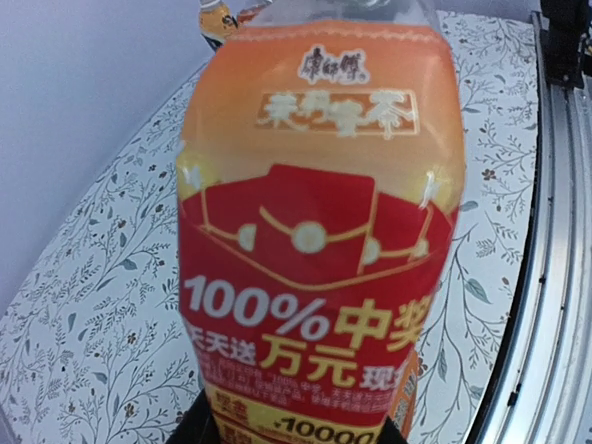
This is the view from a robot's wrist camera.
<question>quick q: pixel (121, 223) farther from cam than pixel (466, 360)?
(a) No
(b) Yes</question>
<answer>b</answer>
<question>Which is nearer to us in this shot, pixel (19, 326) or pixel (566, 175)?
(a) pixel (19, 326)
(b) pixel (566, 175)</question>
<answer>b</answer>
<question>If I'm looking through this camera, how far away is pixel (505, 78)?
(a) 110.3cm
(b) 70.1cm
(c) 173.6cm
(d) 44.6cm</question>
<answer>d</answer>
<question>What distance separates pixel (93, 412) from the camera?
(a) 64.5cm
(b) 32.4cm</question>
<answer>b</answer>
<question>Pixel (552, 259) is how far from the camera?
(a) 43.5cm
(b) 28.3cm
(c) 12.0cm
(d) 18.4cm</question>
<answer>b</answer>
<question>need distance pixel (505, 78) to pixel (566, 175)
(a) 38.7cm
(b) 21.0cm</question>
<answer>b</answer>
